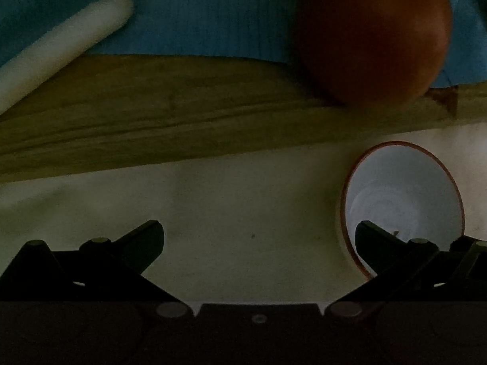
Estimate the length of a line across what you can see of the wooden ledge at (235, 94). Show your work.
Real size: about 4.6 cm
Endpoints: (231, 58), (243, 153)
Apparent size = sqrt((243 - 231)^2 + (153 - 58)^2) = 96 px
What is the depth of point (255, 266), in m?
0.16
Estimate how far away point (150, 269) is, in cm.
15.2
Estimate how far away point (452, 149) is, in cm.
20.4
